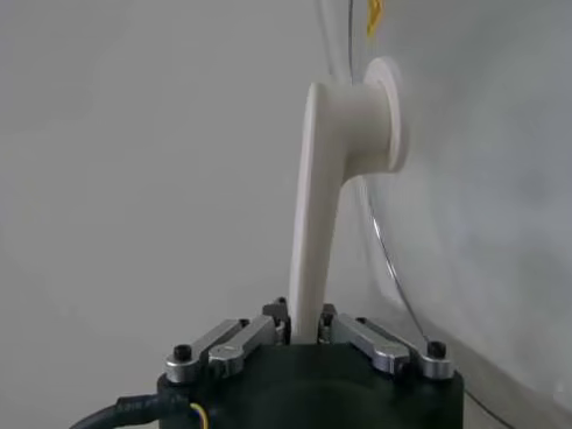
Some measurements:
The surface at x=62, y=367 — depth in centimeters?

53.2 cm

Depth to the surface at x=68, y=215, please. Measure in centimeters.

51.7 cm

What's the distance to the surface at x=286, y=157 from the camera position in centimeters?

57.5 cm

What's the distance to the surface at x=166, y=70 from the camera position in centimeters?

52.9 cm

